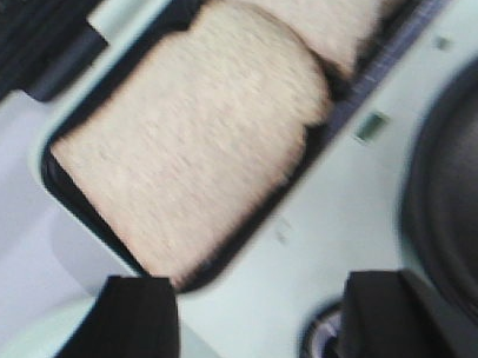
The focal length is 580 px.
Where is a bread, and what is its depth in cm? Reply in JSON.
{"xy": [200, 133], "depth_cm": 28.8}
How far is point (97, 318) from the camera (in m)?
0.10
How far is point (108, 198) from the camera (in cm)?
29.7
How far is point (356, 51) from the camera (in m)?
0.29
